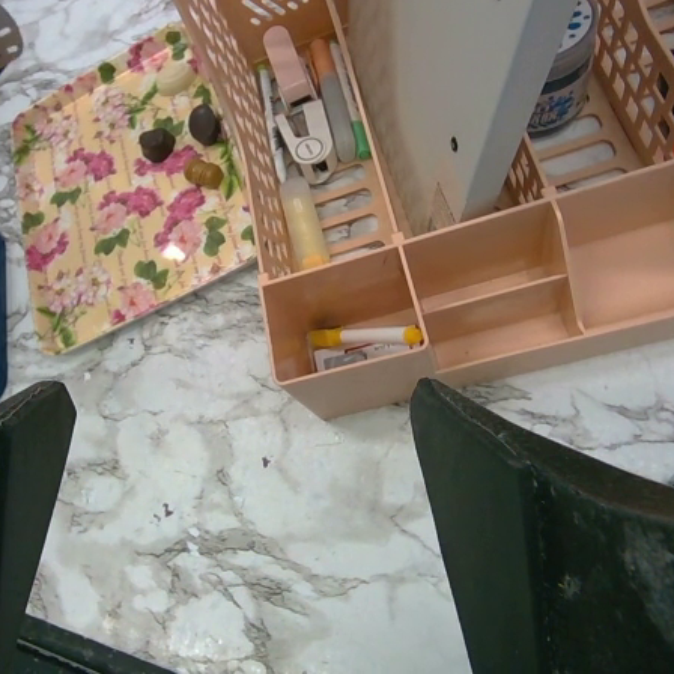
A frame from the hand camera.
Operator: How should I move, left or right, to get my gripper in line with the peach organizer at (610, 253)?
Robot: Right
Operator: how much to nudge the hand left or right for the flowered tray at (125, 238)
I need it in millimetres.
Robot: Left by 110 mm
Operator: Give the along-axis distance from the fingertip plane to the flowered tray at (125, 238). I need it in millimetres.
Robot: 300 mm
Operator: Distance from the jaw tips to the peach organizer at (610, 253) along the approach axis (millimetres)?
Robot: 169 mm
